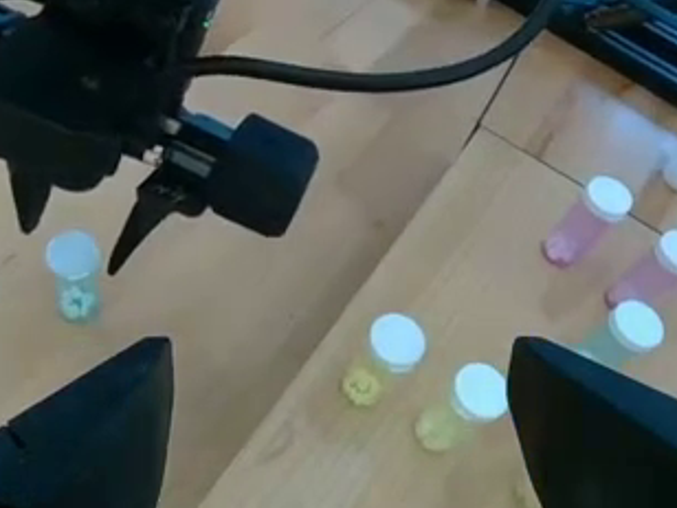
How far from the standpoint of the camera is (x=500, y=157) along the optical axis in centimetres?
51.1

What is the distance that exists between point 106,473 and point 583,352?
38.3cm

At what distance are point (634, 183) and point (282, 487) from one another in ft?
1.34

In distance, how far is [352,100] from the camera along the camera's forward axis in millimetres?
570

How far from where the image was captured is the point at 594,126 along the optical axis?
24.74 inches

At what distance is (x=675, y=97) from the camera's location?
26.25 inches

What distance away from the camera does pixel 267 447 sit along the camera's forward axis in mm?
354

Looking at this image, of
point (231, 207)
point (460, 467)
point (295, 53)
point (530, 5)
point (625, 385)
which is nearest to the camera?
point (625, 385)

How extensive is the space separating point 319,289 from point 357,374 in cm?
9.3

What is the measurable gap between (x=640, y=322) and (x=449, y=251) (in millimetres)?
120

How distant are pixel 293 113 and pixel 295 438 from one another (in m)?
0.28

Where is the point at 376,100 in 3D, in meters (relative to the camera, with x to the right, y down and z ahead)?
(0.029, -0.124, 0.577)

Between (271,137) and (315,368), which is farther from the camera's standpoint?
(315,368)

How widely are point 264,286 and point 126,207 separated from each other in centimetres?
10.7

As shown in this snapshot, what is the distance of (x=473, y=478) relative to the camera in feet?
1.23

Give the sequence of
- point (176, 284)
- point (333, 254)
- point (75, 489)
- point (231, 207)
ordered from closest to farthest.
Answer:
point (75, 489), point (231, 207), point (176, 284), point (333, 254)

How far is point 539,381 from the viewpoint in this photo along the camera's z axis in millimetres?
99

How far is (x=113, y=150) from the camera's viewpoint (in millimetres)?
235

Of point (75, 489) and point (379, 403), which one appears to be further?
point (379, 403)

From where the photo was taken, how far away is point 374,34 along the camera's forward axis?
24.52 inches

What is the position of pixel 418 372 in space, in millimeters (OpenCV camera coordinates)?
(43, 66, 401)

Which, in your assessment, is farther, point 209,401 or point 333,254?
point 333,254

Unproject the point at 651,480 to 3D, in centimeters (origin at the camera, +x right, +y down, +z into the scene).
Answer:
(3.1, 2.3, 7.4)
